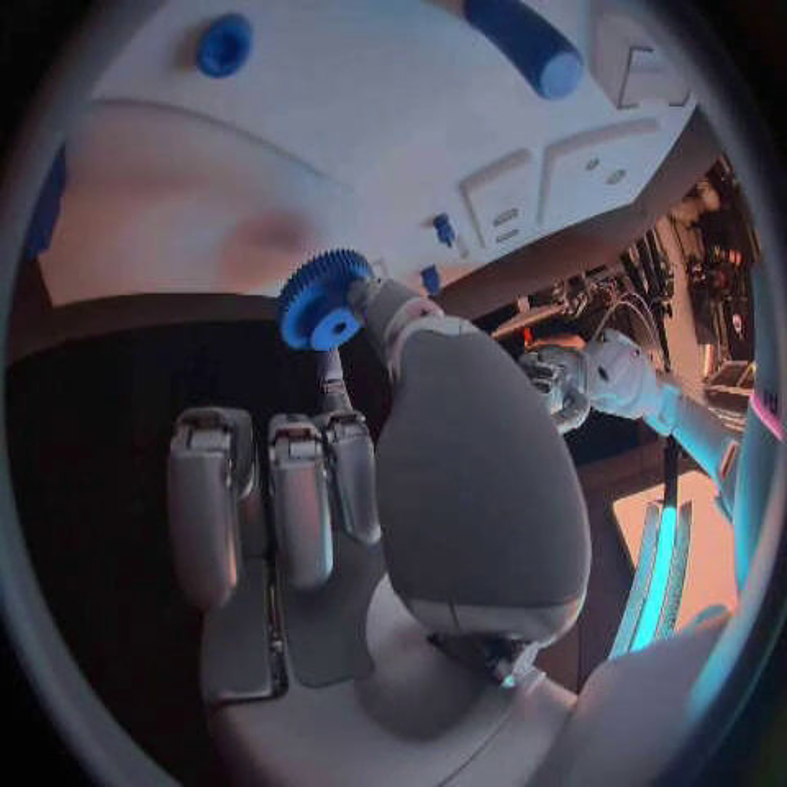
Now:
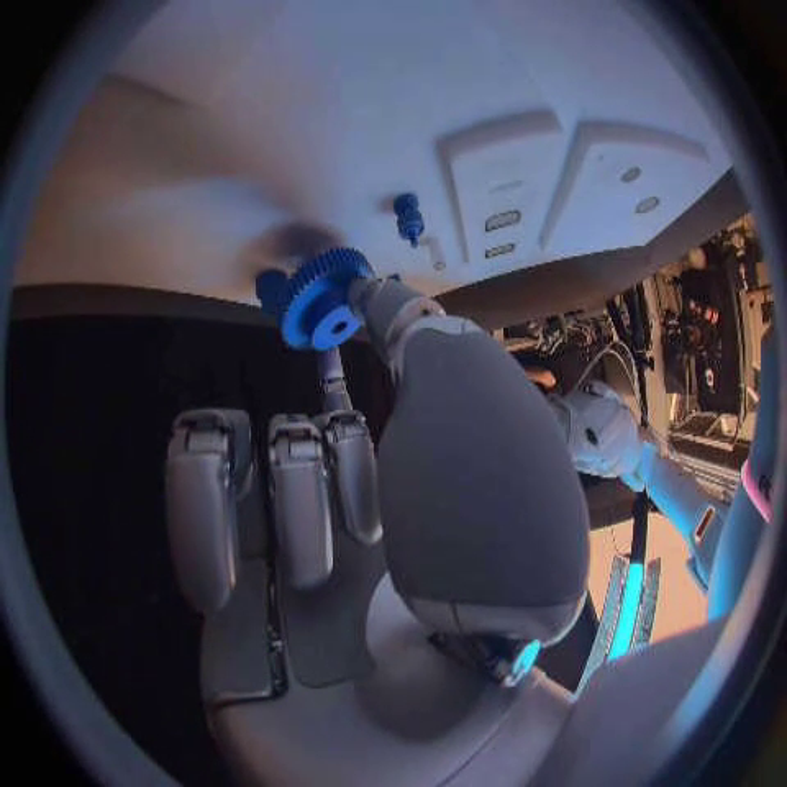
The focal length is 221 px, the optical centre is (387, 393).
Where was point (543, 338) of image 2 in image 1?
[568, 302]
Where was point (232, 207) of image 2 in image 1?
[332, 235]
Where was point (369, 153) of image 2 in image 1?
[420, 196]
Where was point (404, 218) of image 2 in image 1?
[441, 230]
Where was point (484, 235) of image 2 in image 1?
[494, 228]
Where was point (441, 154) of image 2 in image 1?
[462, 190]
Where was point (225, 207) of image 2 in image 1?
[328, 235]
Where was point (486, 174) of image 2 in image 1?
[490, 195]
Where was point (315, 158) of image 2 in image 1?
[389, 203]
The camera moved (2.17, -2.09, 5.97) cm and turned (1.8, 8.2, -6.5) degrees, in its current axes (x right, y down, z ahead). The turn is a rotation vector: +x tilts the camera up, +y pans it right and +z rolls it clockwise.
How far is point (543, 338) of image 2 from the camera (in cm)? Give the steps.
In image 1: (568, 302)
Lens distortion: too large to triangulate
Depth ≈ 127.0 cm
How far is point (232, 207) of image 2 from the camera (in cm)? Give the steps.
In image 1: (332, 235)
Lens distortion: too large to triangulate
Depth ≈ 6.8 cm
